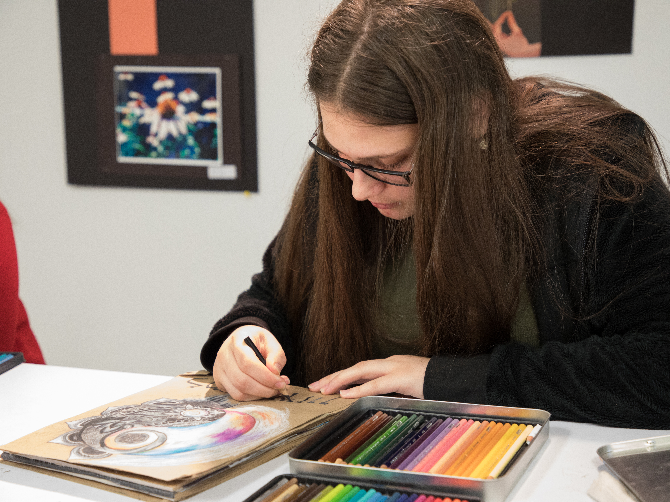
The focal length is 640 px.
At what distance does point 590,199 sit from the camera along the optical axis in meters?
0.91

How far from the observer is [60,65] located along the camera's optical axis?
2.43m

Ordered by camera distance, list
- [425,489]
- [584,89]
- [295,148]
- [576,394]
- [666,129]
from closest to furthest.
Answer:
[425,489] < [576,394] < [584,89] < [666,129] < [295,148]

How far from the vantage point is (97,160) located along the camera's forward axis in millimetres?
2430

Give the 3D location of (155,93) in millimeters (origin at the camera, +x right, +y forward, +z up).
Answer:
(-642, 2314, 563)

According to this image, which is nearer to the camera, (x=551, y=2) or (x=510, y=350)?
(x=510, y=350)

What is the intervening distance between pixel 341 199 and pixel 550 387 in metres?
0.45

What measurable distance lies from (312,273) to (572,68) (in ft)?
3.99

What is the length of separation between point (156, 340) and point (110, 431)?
1789mm

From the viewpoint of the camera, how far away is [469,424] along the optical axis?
75 cm

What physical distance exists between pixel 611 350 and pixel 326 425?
1.31 feet

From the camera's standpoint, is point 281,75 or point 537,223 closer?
point 537,223

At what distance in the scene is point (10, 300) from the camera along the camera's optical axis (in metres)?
1.38

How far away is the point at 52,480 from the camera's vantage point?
0.70m

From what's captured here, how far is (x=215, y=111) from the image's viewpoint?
2253 mm

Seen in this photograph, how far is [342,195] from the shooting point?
1074 mm

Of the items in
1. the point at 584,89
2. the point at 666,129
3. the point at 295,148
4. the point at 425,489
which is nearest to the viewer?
the point at 425,489

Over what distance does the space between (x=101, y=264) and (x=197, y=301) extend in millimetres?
436

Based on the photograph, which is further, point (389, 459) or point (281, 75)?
point (281, 75)

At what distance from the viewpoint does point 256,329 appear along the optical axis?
1.04m

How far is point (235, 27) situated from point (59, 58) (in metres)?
0.73

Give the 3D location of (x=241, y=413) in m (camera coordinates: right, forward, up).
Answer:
(-0.12, 0.84, -0.21)

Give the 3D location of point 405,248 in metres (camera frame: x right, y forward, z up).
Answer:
(0.12, 1.10, 0.00)
